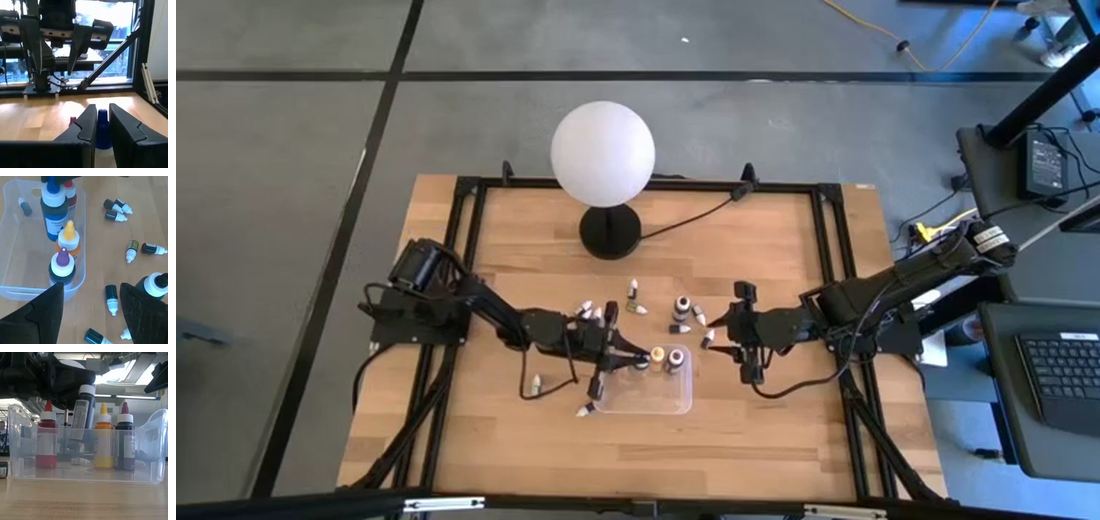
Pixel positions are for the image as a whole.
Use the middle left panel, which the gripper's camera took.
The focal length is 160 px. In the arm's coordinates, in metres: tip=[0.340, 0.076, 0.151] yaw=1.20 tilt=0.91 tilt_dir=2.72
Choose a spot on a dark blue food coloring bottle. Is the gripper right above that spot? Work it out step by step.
Dark blue food coloring bottle: pixel (55, 218)
Where the gripper would land: (76, 333)
Error right in the picture ≈ -0.035 m
Error up in the picture ≈ 0.127 m
Picture right, in the arm's axes = (cos(yaw), sin(yaw)) = (cos(1.20), sin(1.20)) = (0.362, 0.932)
Picture up, in the arm's axes = (-sin(yaw), cos(yaw)) = (-0.932, 0.362)
Move = error right * picture right + error up * picture up = -0.035 * (0.362, 0.932) + 0.127 * (-0.932, 0.362) = (-0.131, 0.013) m
New position = tip + move = (0.340, 0.076) + (-0.131, 0.013) = (0.209, 0.089) m
Distance to move = sqrt((-0.131)^2 + 0.013^2) = 0.132 m
Lined up (within 0.02 m)? 0.132 >= 0.02, so no
